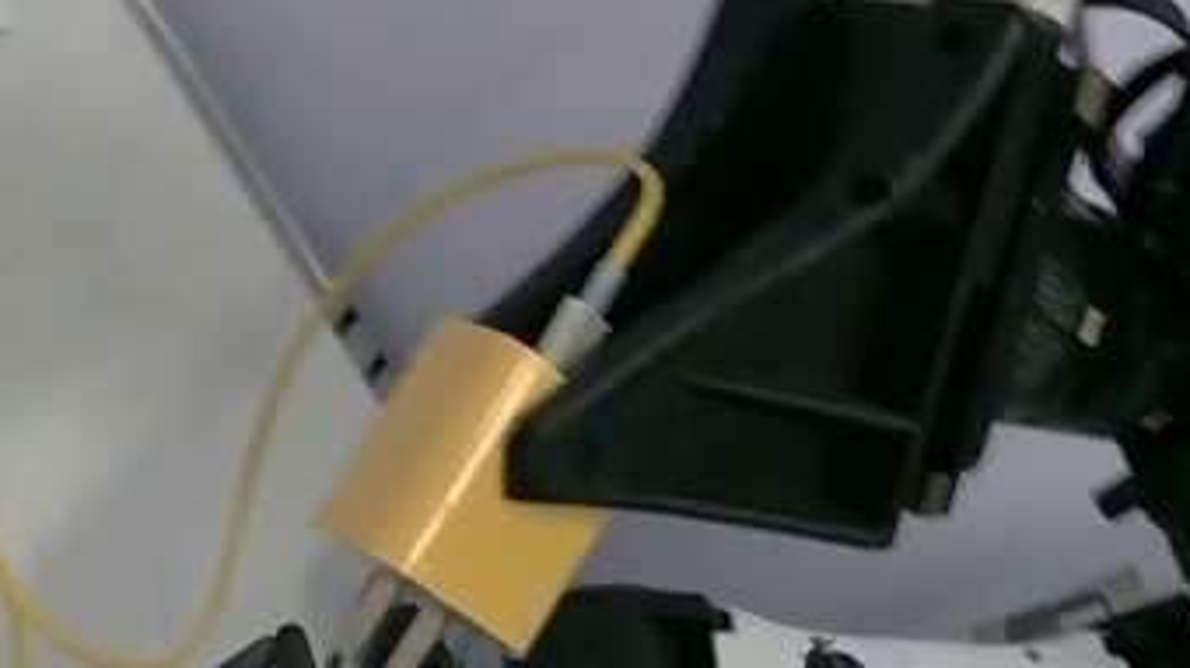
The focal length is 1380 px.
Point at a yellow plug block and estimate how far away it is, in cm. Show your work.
Location: (421, 501)
Edge pixels: (384, 411), (589, 544)
Size in pixels = sqrt((589 - 384)^2 + (544 - 411)^2) = 244 px
Real size: about 4.2 cm
Depth = focal length * real size / size in pixels = 1380 * 4.2 / 244 = 23.8 cm
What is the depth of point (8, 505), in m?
0.43
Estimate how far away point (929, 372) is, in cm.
25.3
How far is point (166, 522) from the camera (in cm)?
50.5
